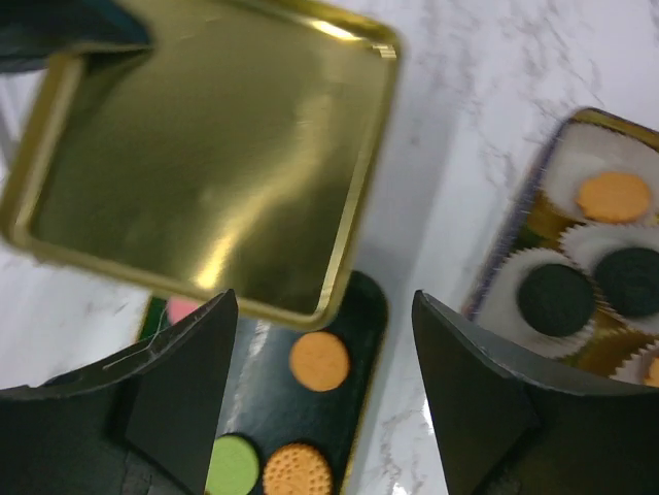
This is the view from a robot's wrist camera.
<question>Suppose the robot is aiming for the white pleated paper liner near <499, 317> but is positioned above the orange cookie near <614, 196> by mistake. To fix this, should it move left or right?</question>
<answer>left</answer>
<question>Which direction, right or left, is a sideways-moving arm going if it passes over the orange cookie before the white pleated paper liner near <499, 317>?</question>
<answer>left</answer>
